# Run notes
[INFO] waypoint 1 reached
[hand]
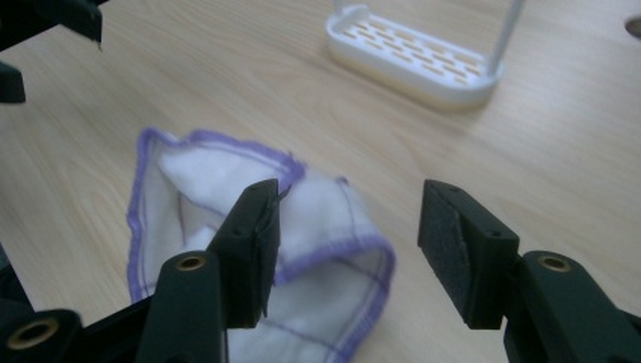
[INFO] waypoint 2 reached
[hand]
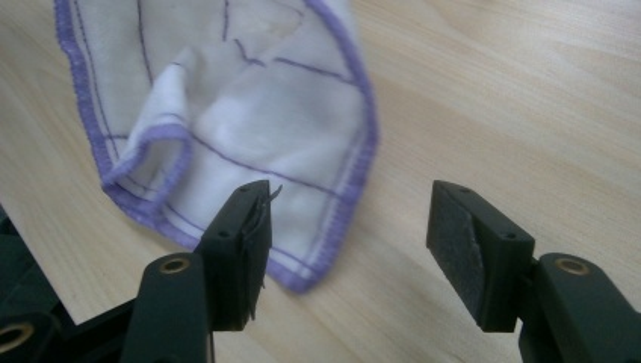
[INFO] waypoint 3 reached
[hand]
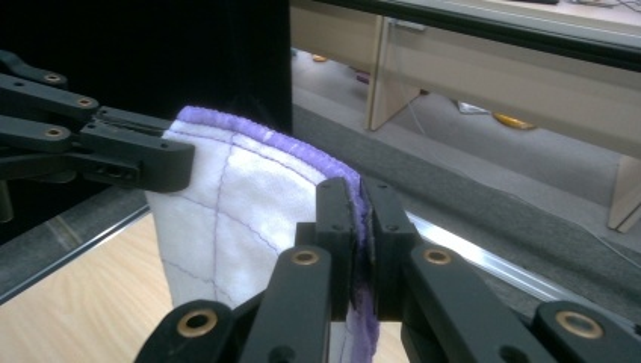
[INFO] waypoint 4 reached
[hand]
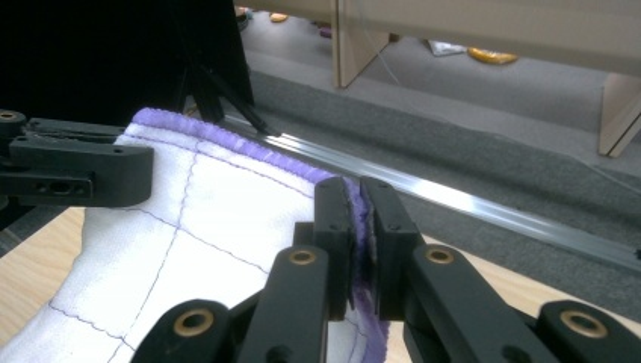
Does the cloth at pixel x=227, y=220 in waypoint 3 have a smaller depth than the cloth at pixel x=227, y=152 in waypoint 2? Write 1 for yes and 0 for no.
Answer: 1
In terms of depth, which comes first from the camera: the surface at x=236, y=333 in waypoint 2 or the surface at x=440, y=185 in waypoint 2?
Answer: The surface at x=440, y=185 in waypoint 2.
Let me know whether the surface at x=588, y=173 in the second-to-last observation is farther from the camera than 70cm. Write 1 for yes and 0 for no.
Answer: 1
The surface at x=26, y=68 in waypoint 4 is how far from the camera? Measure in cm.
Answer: Roughly 88.5cm.
